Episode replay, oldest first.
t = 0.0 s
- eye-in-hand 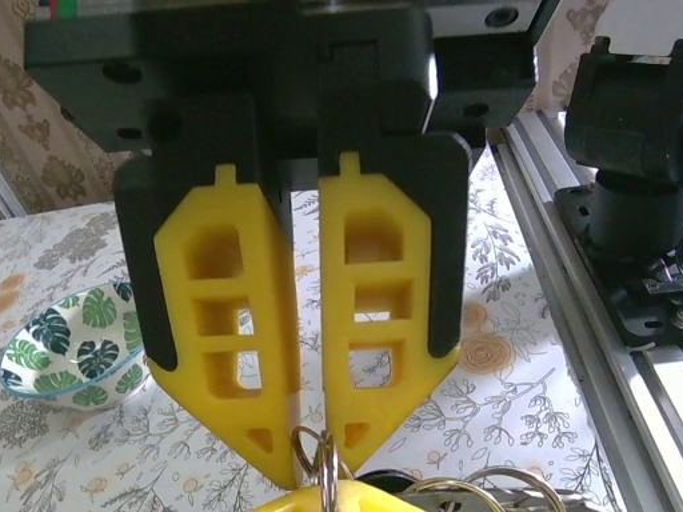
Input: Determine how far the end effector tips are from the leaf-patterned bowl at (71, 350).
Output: 385 millimetres.
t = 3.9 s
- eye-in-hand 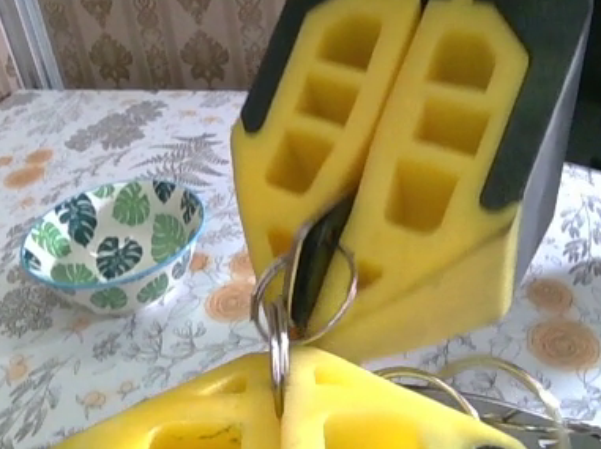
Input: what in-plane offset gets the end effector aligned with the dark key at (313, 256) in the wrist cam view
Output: Right: 5 millimetres; up: 14 millimetres.
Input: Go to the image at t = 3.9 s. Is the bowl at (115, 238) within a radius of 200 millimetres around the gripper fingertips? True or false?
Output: False.
